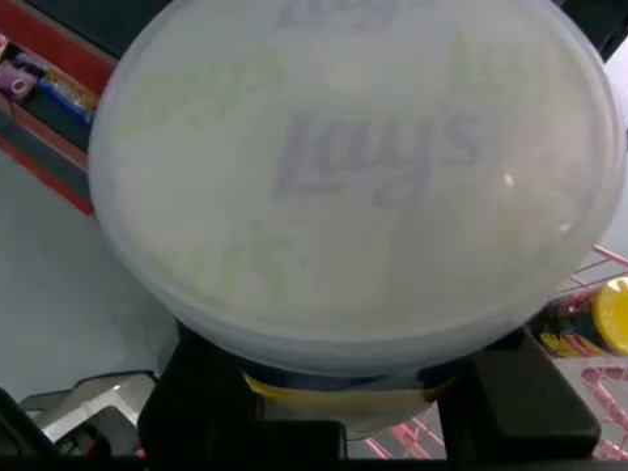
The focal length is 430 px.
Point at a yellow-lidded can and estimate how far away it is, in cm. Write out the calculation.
Pixel: (609, 321)
Edges: (599, 285), (599, 356)
Span in the image = 356 - 285 = 71 px
Physical span: about 6.8 cm
Distance from the camera = focal length * physical span / span in the image = 430 * 6.8 / 71 = 41.2 cm
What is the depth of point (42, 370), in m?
1.127
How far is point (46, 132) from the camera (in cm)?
85.8
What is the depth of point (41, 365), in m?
1.131
